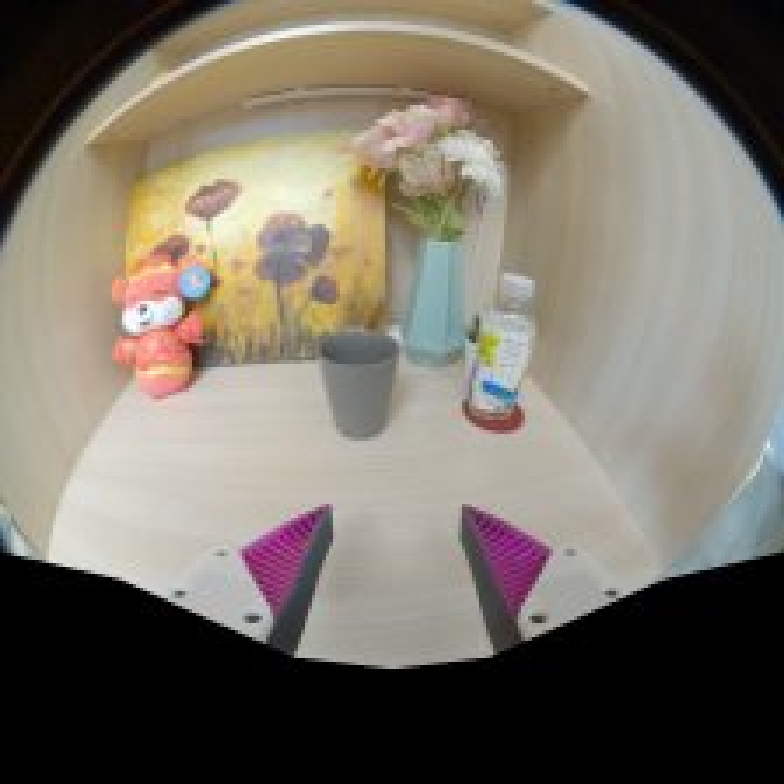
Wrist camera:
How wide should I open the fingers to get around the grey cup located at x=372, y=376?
6.3 centimetres.

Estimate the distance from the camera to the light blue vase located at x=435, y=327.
43.4 centimetres.

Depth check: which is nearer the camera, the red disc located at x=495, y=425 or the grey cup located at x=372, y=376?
The grey cup.

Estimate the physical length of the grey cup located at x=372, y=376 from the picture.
12.4 centimetres.

